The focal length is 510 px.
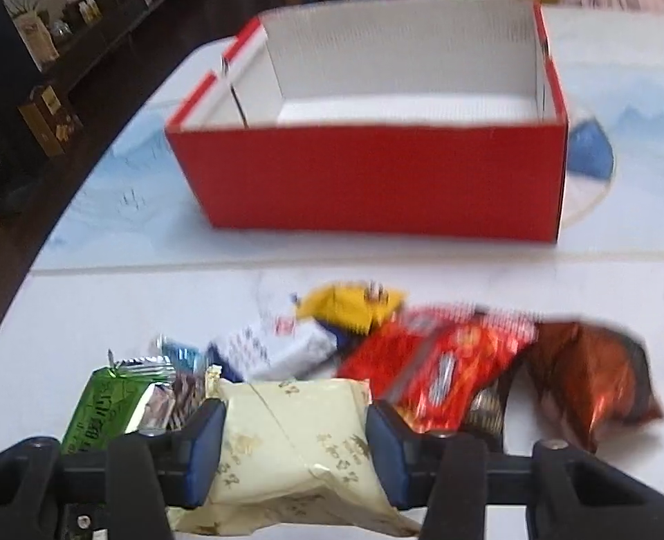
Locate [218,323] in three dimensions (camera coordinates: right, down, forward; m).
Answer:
(-0.083, 0.039, 0.370)

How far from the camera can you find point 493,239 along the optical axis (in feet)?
1.202

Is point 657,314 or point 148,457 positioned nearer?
point 148,457

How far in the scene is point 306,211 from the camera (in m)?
0.391

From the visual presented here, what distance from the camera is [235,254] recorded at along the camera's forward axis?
0.415 meters

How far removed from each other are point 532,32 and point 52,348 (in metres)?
0.518

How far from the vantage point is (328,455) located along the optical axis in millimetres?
128

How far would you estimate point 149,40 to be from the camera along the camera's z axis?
3.064m

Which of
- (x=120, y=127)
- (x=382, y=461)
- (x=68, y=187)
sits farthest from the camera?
(x=120, y=127)

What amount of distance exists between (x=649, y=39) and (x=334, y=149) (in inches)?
20.28

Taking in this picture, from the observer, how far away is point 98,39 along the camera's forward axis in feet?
8.646

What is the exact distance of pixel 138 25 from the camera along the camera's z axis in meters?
3.318

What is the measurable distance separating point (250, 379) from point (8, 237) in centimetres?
208.1

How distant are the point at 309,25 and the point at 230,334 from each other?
1.079ft

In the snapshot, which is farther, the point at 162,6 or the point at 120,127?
the point at 162,6

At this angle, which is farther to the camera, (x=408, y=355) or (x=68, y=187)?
(x=68, y=187)

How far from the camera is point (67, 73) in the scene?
7.835 feet

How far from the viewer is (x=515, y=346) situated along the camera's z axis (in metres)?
0.250

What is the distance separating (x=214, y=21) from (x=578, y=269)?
3239 mm

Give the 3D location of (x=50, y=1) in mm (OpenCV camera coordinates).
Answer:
(-1723, -1706, 2553)

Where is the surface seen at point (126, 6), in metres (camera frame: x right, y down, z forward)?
(-1.319, -1.757, 2.892)

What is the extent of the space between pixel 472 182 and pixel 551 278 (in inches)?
3.47

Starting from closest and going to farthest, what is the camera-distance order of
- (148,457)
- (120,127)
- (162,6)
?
(148,457) < (120,127) < (162,6)
